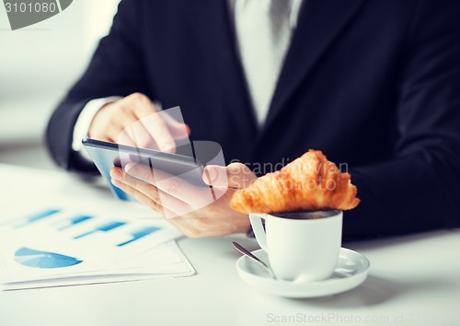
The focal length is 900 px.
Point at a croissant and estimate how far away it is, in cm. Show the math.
Location: (299, 188)
Endpoints: (231, 199), (350, 180)
Span in pixels = √((350 - 231)² + (199 - 180)²) = 121 px
True span ≈ 12.7 cm
Distance = focal length · true span / span in pixels = 900 · 12.7 / 121 = 94.5 cm
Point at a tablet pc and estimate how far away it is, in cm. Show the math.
Location: (145, 157)
Endpoints: (88, 154), (202, 169)
Span in pixels = √((202 - 88)² + (169 - 154)²) = 115 px
True span ≈ 13.2 cm
Distance = focal length · true span / span in pixels = 900 · 13.2 / 115 = 103.3 cm
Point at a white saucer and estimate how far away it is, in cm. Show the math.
Location: (328, 286)
Endpoints: (242, 278), (366, 274)
Span in pixels = √((366 - 242)² + (278 - 274)²) = 124 px
True span ≈ 13.2 cm
Distance = focal length · true span / span in pixels = 900 · 13.2 / 124 = 95.8 cm
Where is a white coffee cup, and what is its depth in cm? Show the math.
Location: (300, 243)
Endpoints: (254, 233), (339, 250)
Span in pixels = √((339 - 254)² + (250 - 233)²) = 87 px
True span ≈ 9.2 cm
Distance = focal length · true span / span in pixels = 900 · 9.2 / 87 = 95.2 cm
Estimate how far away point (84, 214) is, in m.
1.287
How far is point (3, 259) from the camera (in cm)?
109.7
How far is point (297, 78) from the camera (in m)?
1.472
